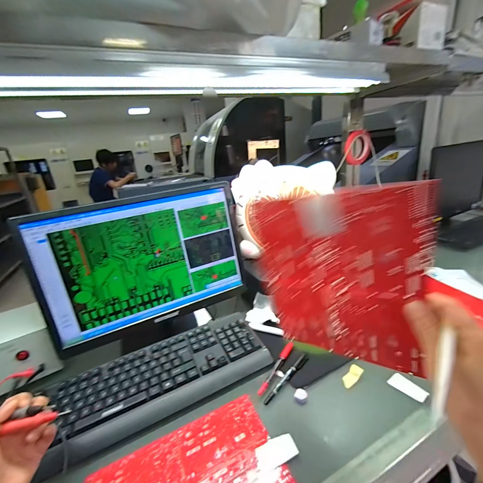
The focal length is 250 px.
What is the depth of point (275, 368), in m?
0.504
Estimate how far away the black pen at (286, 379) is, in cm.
48.2
